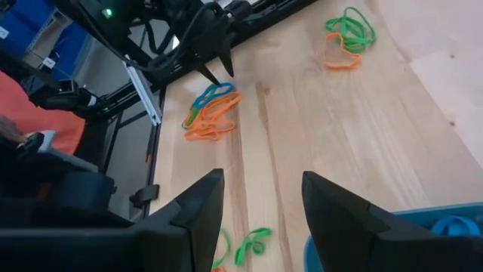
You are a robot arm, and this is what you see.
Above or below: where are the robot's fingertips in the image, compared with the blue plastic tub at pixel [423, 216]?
above
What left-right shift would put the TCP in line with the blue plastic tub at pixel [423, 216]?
120 millimetres right
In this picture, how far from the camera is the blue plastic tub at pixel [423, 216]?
174 millimetres
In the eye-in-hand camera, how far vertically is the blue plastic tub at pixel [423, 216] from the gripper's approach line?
59 millimetres down
